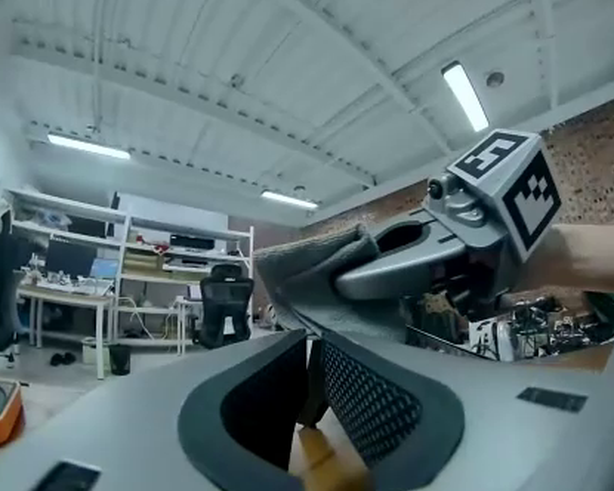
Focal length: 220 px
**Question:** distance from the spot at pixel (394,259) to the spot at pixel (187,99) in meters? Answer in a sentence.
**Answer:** The actual distance between the spot at pixel (394,259) and the spot at pixel (187,99) is close to 3.07 m.

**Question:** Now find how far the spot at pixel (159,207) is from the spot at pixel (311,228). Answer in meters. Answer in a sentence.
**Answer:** The Euclidean distance from the spot at pixel (311,228) to the spot at pixel (159,207) measures 3.63 m.

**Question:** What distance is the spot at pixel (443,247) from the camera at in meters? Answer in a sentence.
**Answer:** By my estimate, the spot at pixel (443,247) is 0.14 m from the camera.

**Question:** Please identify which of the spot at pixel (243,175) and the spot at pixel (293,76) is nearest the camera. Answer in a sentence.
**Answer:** From the camera's viewpoint, the closer of the spot at pixel (243,175) and the spot at pixel (293,76) is the spot at pixel (293,76).

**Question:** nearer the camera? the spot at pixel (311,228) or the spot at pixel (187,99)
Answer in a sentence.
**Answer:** Between the spot at pixel (311,228) and the spot at pixel (187,99), the one more in the foreground is the spot at pixel (187,99).

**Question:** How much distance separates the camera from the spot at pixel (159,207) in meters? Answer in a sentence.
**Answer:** The distance from the camera to the spot at pixel (159,207) is 4.28 m.

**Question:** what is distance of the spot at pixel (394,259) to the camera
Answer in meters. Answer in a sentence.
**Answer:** The spot at pixel (394,259) sits 0.16 m from the camera.

